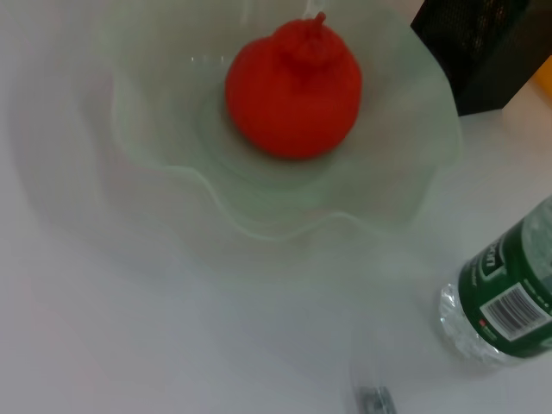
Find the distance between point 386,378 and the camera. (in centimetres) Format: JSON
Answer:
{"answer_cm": 27.7}
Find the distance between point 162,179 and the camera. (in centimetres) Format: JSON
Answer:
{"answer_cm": 30.8}
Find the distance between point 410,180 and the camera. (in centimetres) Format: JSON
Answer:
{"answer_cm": 33.7}
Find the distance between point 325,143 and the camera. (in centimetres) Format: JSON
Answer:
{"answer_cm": 32.8}
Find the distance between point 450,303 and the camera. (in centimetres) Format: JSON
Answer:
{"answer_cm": 28.9}
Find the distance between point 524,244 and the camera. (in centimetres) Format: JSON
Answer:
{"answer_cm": 24.0}
